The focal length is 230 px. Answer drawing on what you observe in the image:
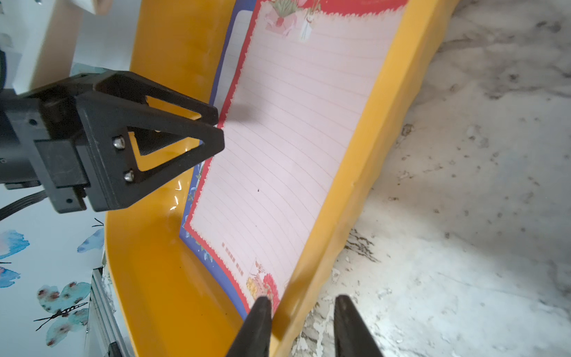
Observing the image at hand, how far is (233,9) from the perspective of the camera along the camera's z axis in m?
0.22

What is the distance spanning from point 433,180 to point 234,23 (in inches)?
7.97

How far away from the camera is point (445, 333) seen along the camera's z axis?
117 mm

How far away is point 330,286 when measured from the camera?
0.531 feet

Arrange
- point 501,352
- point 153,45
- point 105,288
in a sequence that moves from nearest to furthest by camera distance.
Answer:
point 501,352, point 153,45, point 105,288

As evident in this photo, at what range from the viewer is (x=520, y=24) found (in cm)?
10.1

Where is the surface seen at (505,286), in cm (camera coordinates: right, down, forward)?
(10.2, 4.7, 10.2)

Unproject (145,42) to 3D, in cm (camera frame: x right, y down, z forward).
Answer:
(-12.3, -11.2, 21.3)

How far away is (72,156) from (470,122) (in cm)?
20.1

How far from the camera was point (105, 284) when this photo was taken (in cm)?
53.5

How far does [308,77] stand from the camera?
15.3cm

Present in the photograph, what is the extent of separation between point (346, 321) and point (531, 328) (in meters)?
0.09

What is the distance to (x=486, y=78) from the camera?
10.9 centimetres

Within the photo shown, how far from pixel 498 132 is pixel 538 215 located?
38 mm

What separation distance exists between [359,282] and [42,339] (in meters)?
0.78

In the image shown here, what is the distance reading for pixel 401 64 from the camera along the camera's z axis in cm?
6.8

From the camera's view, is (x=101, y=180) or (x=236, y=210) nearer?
(x=101, y=180)

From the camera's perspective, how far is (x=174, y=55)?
0.740 ft

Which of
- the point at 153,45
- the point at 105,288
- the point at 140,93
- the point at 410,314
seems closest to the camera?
the point at 410,314

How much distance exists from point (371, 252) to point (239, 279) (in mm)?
123

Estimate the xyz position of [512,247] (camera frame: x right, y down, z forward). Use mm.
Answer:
(104, 29, 101)

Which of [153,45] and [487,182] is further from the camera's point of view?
[153,45]

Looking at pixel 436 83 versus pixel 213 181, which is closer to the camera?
pixel 436 83
